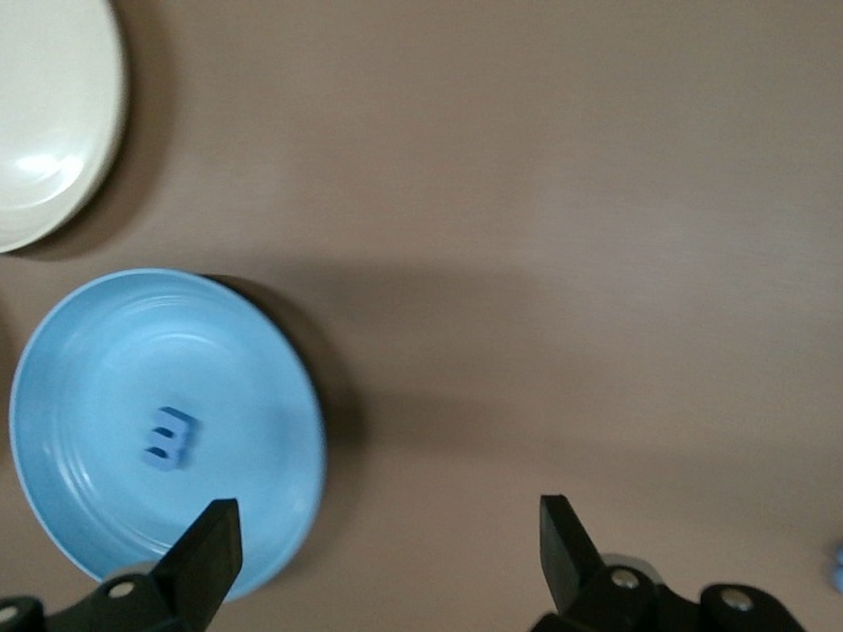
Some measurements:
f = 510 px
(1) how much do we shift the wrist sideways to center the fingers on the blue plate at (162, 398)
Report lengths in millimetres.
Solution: 146 millimetres left
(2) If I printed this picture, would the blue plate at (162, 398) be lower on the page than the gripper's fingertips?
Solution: no
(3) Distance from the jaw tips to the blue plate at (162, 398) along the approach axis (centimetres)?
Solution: 14.5 centimetres
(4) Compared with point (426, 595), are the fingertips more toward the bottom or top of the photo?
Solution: top
